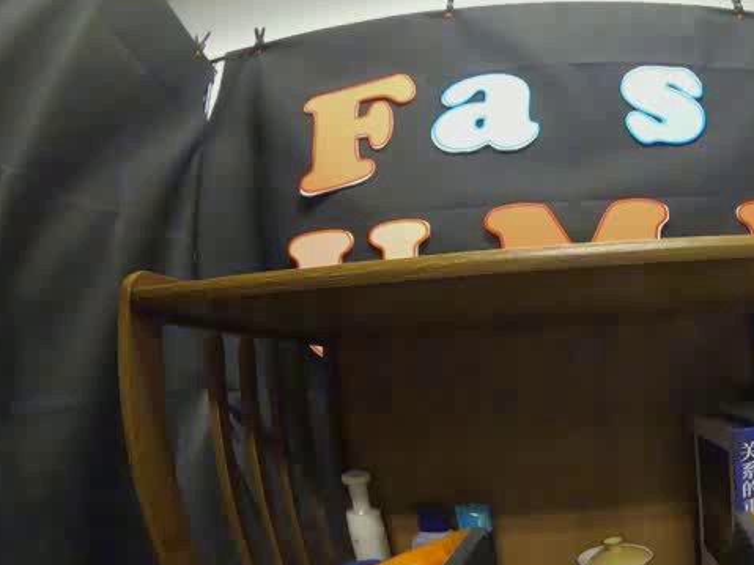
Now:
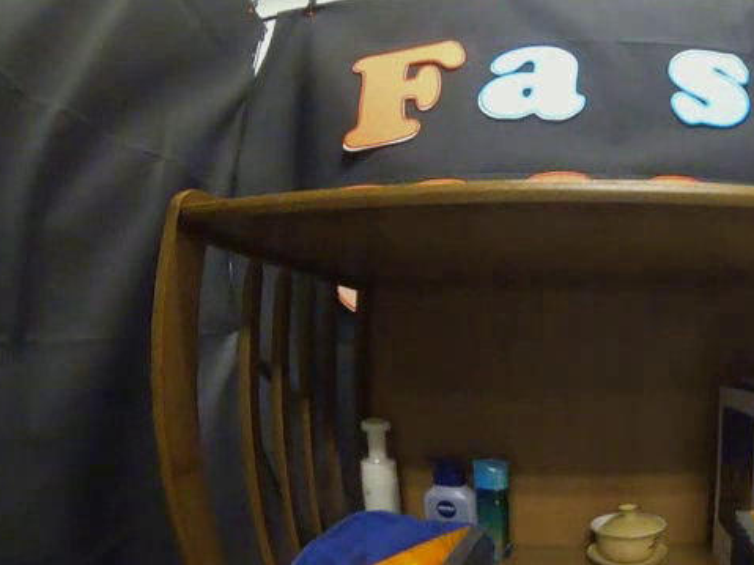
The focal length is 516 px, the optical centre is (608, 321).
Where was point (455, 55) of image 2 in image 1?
[406, 89]
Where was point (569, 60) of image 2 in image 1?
[520, 86]
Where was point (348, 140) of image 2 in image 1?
[304, 185]
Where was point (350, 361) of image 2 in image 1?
[324, 414]
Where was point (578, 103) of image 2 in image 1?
[532, 130]
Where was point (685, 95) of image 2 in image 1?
[639, 113]
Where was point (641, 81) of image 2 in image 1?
[594, 102]
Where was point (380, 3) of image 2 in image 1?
[327, 39]
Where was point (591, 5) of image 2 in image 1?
[539, 27]
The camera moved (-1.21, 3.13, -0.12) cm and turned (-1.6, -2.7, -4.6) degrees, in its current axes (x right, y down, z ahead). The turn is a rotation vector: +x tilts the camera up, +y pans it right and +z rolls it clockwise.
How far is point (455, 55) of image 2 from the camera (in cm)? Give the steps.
Match in image 1: (406, 89)
Lens distortion: too large to triangulate
Depth by eye: about 103.0 cm
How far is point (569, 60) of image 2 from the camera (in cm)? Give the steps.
Match in image 1: (520, 86)
Lens distortion: too large to triangulate
Depth by eye: about 106.5 cm
